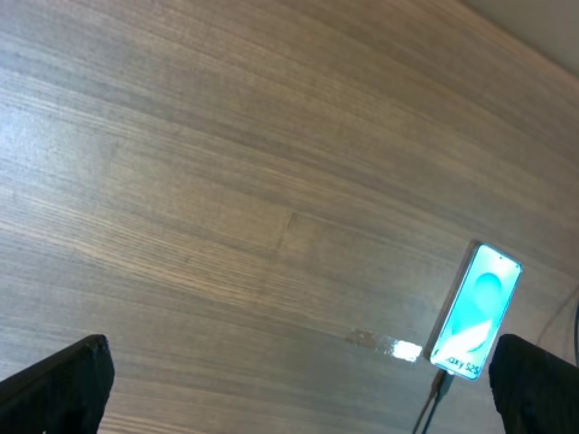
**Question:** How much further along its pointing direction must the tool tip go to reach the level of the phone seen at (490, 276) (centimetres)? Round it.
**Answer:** Around 30 centimetres to go.

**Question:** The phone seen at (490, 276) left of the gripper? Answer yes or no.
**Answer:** no

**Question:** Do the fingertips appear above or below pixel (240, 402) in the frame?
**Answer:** The fingertips appear above pixel (240, 402) in the frame.

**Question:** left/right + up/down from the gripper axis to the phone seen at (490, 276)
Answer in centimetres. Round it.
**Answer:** Move 21 centimetres right and 18 centimetres down.

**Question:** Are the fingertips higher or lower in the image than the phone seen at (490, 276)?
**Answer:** In the image, the fingertips appear lower than the phone seen at (490, 276).

